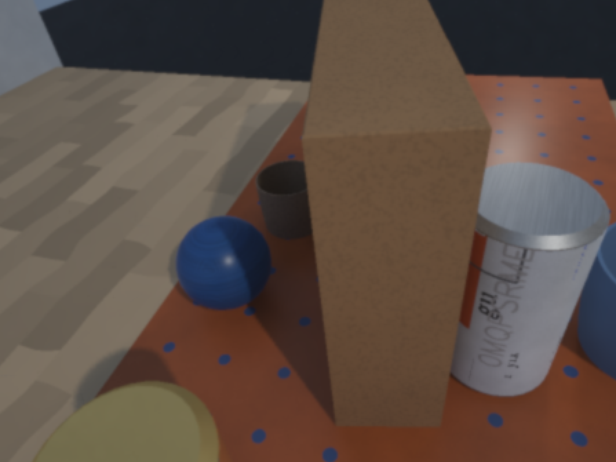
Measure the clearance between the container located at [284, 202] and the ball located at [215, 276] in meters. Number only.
0.035
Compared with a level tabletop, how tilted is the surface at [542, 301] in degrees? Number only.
90
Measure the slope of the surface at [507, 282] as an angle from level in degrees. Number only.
90
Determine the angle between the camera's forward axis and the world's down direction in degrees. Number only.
51
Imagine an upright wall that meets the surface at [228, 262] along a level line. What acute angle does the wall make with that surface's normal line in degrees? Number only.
50
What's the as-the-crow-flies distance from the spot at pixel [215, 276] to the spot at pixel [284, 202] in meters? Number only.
0.096
